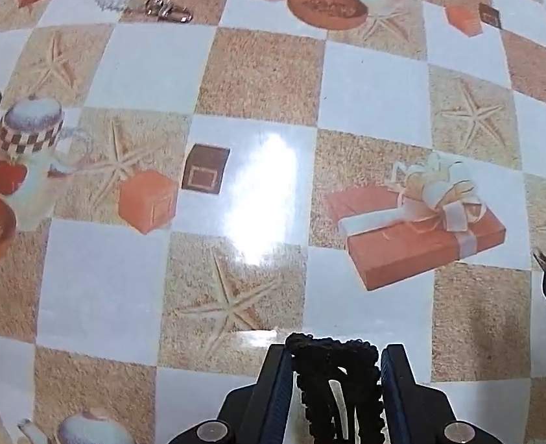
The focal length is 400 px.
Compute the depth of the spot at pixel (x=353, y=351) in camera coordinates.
11.9 cm
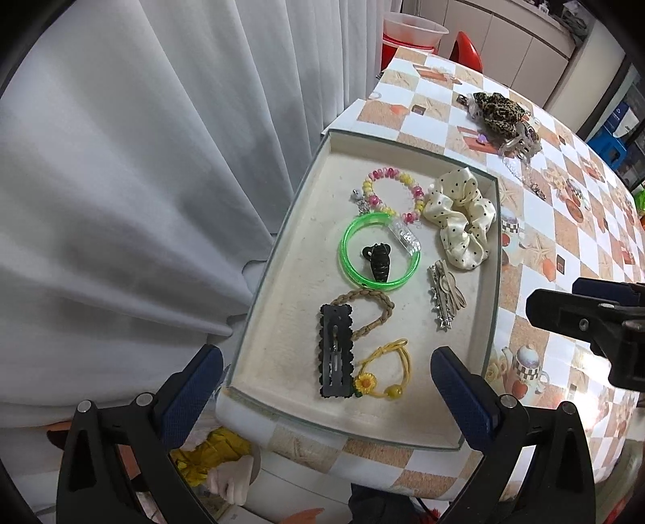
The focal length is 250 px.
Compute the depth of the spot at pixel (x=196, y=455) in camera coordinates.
56.4 cm
